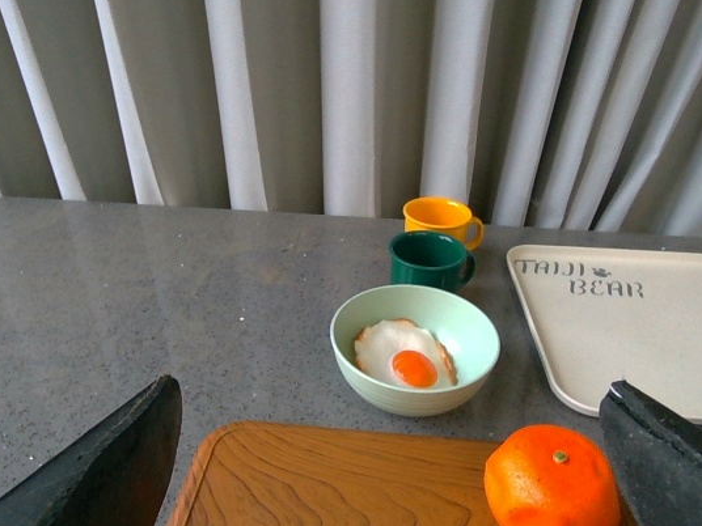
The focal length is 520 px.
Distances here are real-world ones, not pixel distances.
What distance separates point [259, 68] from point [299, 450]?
44.0 centimeters
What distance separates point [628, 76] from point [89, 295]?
61.8 centimeters
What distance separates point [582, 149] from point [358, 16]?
30.2 centimeters
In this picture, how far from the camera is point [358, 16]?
56.1 centimeters
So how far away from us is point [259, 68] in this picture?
60.7 centimeters
